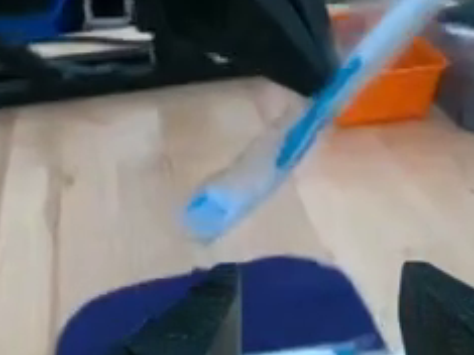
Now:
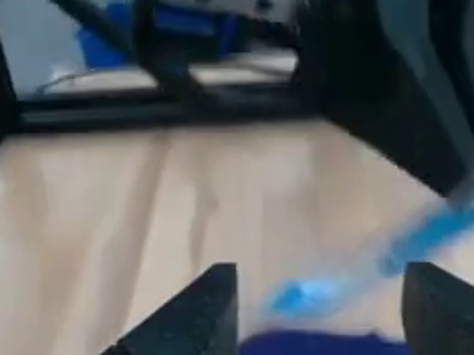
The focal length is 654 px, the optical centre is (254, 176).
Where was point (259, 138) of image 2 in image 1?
[107, 109]
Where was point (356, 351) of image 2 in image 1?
hidden
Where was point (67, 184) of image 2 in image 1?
out of view
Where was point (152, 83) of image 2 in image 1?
out of view
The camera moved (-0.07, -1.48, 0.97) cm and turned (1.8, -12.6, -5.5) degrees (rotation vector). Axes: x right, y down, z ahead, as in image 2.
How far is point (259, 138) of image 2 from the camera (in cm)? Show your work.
Same point in image 1: (107, 109)
Lens distortion: small
Corrected for the turn = (107, 109) rotated by (-1.8, 12.6, 5.5) degrees = (259, 124)
Parallax in y = 124 - 138 = -14 px
Pixels from centre = 124 - 176 = -52 px
Depth = (focal length * move down - pixels from centre * move ahead) / parallax = (654 * (-1.48) - (-52) * 0.97) / (-14) = (-967.92 - (-50.44)) / (-14) = -917.48 / (-14) = 65.5 cm
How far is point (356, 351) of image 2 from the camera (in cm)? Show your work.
Same point in image 1: hidden, so can't triangulate
Depth by eye ~ 40.7 cm
